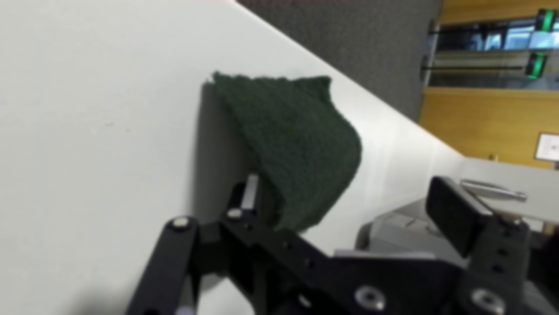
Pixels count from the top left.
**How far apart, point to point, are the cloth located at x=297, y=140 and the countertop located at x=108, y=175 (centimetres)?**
10 cm or so.

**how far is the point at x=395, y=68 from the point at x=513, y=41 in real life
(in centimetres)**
Around 188 cm.

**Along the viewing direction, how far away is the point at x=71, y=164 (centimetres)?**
I'd estimate 12 cm.

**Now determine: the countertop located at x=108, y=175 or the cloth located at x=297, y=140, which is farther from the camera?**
The cloth is more distant.

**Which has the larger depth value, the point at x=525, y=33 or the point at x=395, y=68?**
The point at x=525, y=33 is the more distant one.

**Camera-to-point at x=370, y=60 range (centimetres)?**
I'd say 264 cm.

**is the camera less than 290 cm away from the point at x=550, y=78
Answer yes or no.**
no

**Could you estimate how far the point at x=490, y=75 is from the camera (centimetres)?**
The depth is 398 cm.

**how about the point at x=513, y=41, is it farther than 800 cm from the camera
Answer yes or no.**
no

